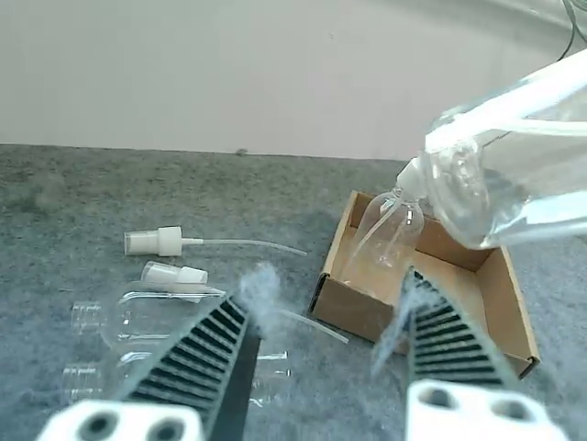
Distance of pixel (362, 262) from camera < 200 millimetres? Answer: no
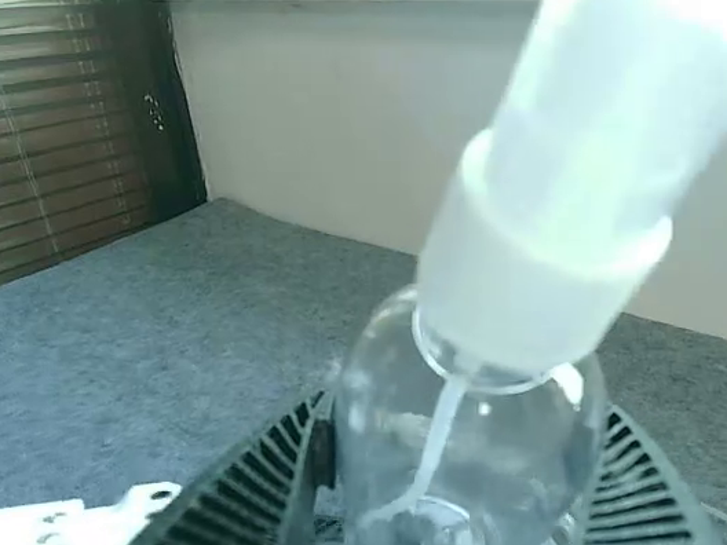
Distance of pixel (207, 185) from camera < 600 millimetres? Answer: no
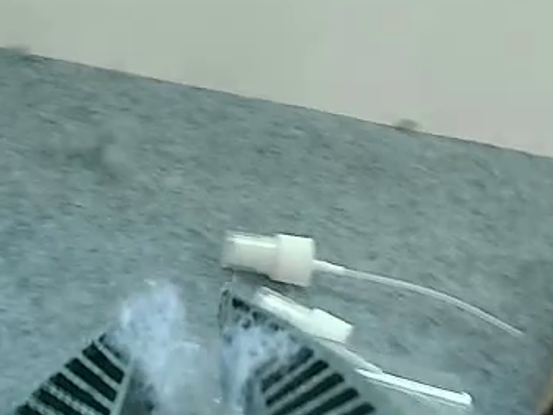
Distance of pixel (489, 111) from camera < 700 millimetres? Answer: yes
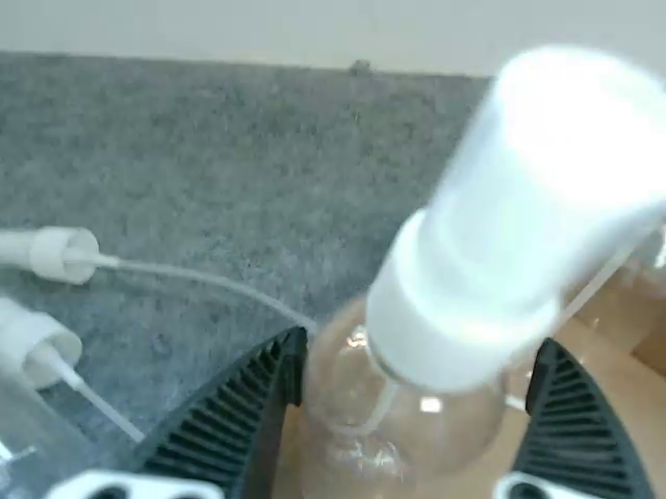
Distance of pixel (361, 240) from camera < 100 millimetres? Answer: no
